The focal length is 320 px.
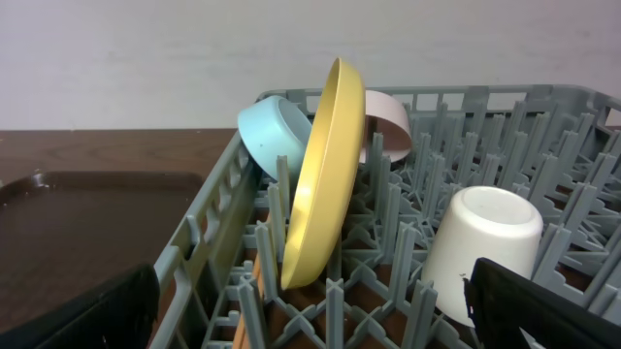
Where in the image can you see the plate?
(320, 174)

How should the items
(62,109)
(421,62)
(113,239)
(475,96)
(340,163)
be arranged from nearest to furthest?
(340,163) → (113,239) → (475,96) → (421,62) → (62,109)

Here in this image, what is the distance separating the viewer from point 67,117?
63.8 centimetres

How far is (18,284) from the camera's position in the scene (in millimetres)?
311

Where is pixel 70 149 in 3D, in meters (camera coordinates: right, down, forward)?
(-0.435, -0.043, 0.572)

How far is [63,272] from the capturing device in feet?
1.05

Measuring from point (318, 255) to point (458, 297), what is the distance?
0.385 feet

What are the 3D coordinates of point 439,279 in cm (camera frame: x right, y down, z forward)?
(10.0, 8.1, 23.7)

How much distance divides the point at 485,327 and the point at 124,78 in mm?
672

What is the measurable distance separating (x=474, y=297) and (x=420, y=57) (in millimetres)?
526

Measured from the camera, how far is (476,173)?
40.5 cm

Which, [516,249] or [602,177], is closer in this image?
[516,249]

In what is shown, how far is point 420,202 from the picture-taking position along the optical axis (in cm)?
37.8

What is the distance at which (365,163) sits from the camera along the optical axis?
17.33 inches

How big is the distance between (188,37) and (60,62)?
0.26m

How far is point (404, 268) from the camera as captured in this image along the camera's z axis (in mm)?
245

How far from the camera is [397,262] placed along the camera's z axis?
9.70 inches

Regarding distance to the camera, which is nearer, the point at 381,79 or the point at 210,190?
the point at 210,190
